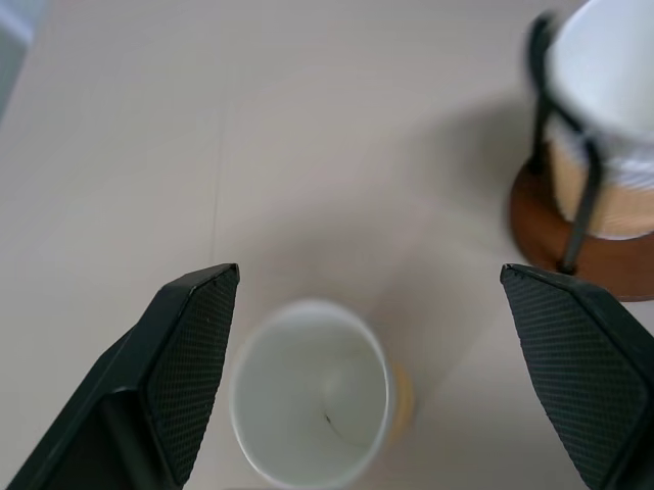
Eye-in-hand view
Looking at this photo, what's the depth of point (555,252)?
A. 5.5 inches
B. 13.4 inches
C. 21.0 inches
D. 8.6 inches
D

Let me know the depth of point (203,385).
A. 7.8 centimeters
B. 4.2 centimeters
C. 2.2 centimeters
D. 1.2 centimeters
A

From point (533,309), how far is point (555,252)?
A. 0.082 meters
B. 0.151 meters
B

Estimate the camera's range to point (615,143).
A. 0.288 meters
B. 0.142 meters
B

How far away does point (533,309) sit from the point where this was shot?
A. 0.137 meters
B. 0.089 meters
B

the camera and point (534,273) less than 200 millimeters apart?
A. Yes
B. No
A

